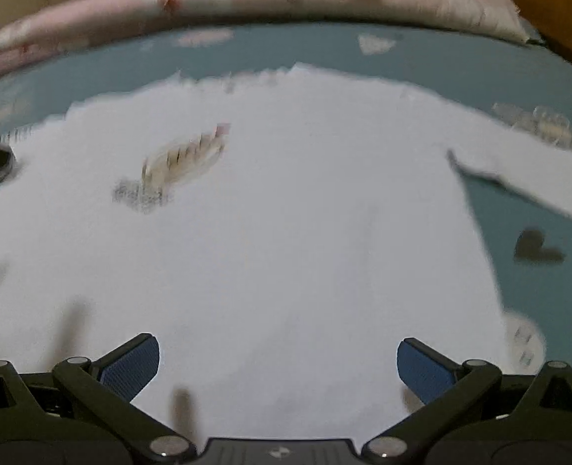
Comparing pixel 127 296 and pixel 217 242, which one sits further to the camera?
pixel 217 242

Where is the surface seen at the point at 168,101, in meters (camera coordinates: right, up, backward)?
(-0.148, 0.168, -0.435)

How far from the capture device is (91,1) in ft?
2.717

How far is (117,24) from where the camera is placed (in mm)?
850

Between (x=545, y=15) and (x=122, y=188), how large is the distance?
1123mm

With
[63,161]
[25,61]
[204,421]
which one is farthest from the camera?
[25,61]

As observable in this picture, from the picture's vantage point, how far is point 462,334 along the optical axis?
17.3 cm

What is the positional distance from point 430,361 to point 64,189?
1.113 feet

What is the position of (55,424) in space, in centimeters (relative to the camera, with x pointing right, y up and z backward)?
(-4.3, -3.5, -5.3)

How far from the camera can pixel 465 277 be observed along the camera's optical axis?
198 mm

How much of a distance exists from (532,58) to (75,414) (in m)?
0.913

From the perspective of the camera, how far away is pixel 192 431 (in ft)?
0.484

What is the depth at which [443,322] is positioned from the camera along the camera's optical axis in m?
0.180

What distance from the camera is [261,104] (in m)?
0.392

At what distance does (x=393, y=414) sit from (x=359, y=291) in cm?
7.2

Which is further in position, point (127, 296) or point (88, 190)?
point (88, 190)

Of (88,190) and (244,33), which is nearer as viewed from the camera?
(88,190)

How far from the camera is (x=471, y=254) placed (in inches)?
8.23

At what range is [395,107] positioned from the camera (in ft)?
1.205

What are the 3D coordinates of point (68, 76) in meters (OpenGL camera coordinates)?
(-0.487, 0.361, -0.679)

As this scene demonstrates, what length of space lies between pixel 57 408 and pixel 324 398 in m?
0.118

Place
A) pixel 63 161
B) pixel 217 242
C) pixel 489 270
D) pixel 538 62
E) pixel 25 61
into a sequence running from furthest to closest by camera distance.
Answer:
pixel 25 61 → pixel 538 62 → pixel 63 161 → pixel 217 242 → pixel 489 270

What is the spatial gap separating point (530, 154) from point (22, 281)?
454mm
